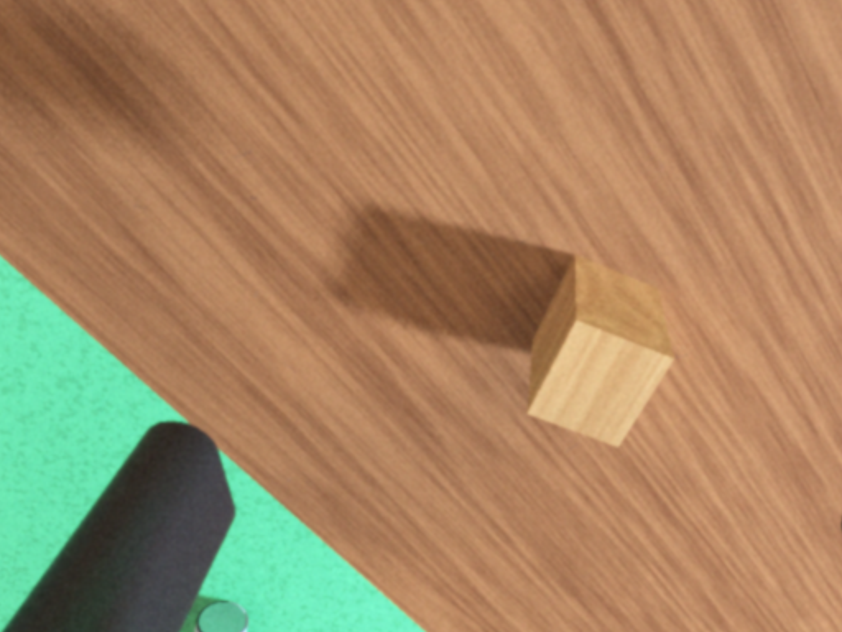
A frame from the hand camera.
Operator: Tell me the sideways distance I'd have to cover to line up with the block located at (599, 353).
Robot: right 1.1 cm
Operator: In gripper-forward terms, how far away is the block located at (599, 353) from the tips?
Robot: 4.5 cm
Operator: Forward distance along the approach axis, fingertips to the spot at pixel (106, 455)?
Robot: 7.6 cm
